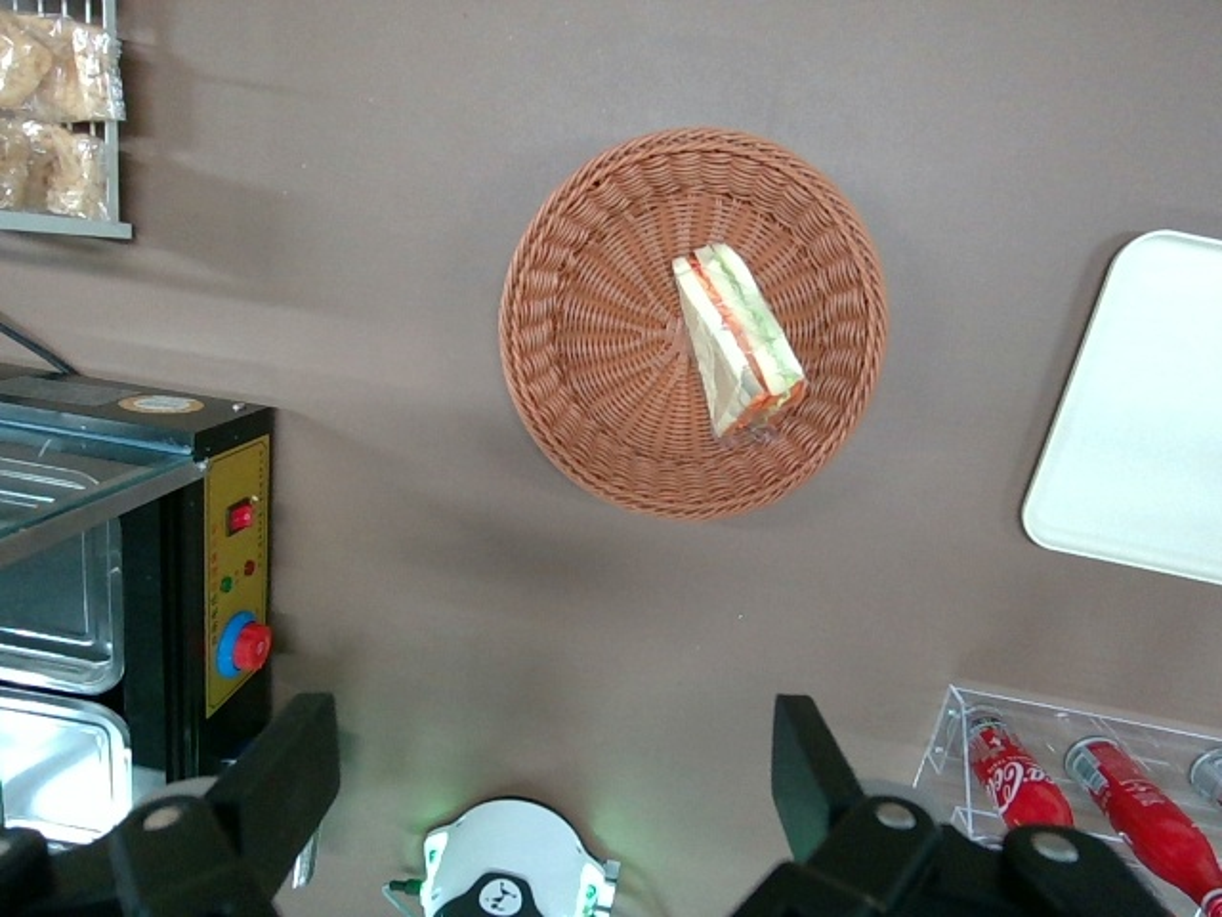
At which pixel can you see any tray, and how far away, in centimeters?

(1146,421), 61 centimetres

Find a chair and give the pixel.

I'd need a view that shows the chair, and this one doesn't.

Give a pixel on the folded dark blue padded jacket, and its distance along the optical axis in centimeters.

I can't find the folded dark blue padded jacket in this picture.

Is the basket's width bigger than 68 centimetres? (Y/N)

N

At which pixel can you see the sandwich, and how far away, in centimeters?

(734,342), 52 centimetres

